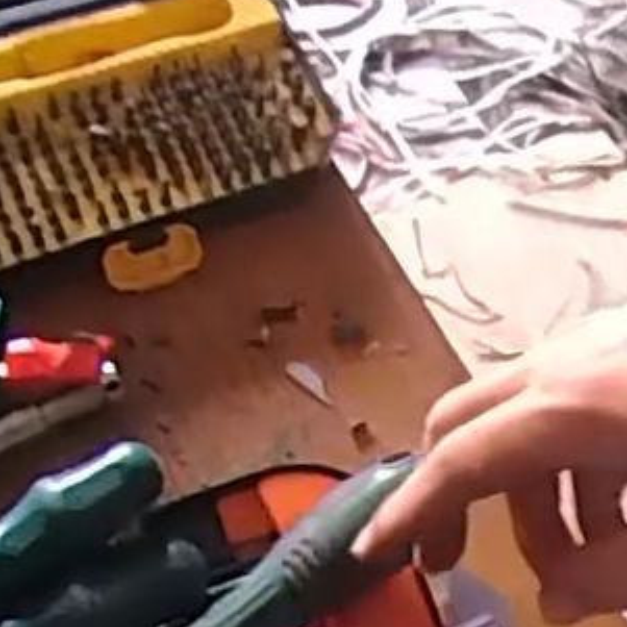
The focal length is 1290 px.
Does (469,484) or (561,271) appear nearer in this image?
(469,484)

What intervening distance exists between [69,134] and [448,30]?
3.599 feet

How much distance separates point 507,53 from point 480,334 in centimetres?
38.6

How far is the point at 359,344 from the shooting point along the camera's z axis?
50.8cm

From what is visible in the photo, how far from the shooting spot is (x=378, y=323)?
514 millimetres

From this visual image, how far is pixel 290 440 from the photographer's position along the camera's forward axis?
0.489 metres

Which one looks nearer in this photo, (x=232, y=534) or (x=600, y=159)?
(x=232, y=534)

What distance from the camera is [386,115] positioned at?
150.3 cm

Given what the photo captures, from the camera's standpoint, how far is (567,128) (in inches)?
57.68

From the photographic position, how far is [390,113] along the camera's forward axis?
4.943 feet

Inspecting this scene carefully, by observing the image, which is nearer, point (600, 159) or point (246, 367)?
point (246, 367)

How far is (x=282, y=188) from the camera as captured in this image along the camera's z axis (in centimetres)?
52.3

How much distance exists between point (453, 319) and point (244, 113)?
81.9cm

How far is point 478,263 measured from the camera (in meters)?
1.372

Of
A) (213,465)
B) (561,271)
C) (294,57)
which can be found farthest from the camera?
(561,271)

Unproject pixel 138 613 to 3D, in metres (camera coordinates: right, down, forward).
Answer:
(-0.054, 0.093, 0.400)

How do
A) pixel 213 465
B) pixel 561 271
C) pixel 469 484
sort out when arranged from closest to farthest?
pixel 469 484 < pixel 213 465 < pixel 561 271

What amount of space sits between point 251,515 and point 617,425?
0.569ft

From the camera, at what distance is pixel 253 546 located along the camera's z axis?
442 millimetres

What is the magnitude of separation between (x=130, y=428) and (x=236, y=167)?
0.115 m

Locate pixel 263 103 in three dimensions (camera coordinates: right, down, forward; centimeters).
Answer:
(-2.1, -8.7, 53.9)

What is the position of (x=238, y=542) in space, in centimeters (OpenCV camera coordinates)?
(-2.6, 7.9, 44.2)

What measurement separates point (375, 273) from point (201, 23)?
14.1 centimetres
